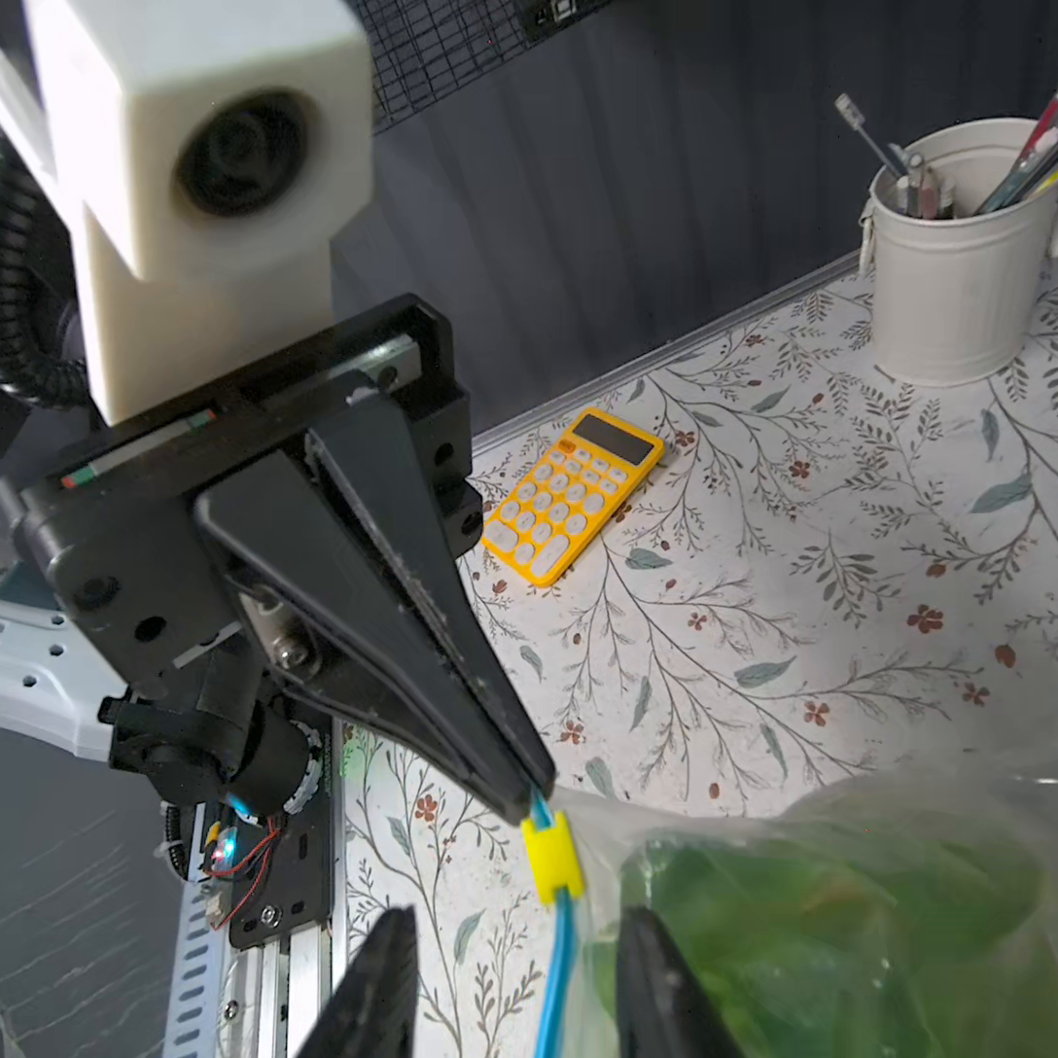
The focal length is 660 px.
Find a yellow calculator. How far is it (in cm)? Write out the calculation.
Position in the image: (567, 496)
Opposite edges: (509, 563), (630, 426)
Span in pixels = sqrt((630 - 509)^2 + (563 - 426)^2) = 183 px
Real span ≈ 13.6 cm
Depth = focal length * real span / span in pixels = 660 * 13.6 / 183 = 49.0 cm
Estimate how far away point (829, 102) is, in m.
0.511
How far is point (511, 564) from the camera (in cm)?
49.3
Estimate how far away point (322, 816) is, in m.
0.436
